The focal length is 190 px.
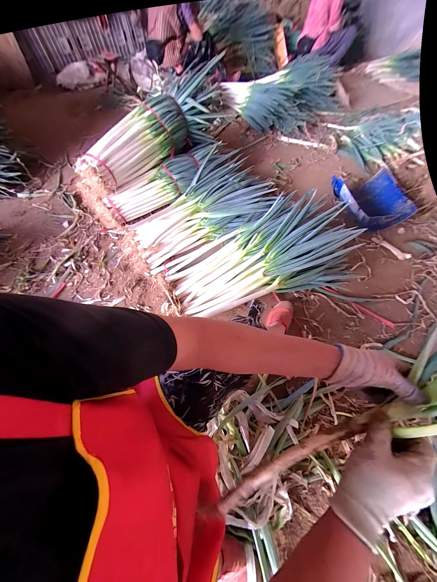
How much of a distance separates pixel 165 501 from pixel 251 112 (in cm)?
286.2

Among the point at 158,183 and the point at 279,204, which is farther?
the point at 158,183

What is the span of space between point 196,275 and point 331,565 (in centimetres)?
77.7

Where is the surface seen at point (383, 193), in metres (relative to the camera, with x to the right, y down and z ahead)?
(1.066, -0.632, 1.224)

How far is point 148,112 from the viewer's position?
3.515ft

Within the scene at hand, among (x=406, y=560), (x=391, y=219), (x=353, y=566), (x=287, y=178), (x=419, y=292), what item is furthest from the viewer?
(x=287, y=178)

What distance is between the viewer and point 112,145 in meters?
1.026

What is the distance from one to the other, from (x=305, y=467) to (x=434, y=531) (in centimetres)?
37.3

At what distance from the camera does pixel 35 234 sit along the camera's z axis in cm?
121.7

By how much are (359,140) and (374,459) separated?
2352 millimetres

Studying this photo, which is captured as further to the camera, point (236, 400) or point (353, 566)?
point (236, 400)

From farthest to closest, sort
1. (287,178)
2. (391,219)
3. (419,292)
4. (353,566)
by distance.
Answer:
(287,178) → (391,219) → (419,292) → (353,566)

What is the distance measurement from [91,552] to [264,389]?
0.653m

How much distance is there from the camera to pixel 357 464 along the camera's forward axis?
24.1 centimetres

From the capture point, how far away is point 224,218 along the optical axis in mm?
1056

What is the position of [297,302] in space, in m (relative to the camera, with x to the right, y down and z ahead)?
(0.373, 0.055, 0.897)

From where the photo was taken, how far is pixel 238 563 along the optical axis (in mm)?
489

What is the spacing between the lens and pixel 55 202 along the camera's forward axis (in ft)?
4.522

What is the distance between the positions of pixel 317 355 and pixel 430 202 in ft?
5.423

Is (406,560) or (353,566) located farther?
(406,560)

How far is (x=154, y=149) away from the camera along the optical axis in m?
1.127

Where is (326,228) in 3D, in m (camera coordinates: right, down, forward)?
(0.503, -0.292, 0.886)

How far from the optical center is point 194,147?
1273 millimetres
